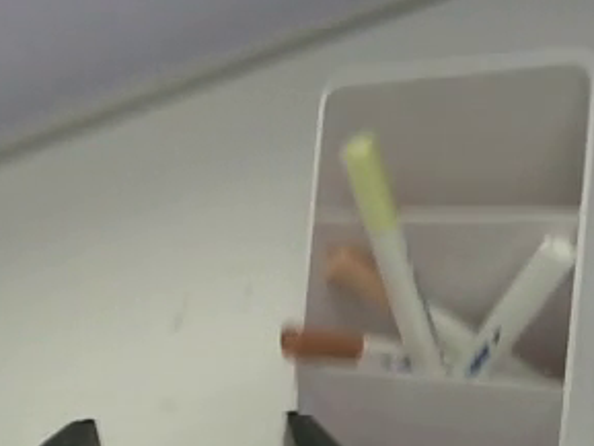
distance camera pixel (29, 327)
It's 19.4 in away.

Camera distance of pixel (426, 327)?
11.7 in from the camera.

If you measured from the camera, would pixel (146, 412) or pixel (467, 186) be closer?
pixel (467, 186)

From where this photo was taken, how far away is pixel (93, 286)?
That's 19.4 in.

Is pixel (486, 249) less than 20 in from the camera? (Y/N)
Y

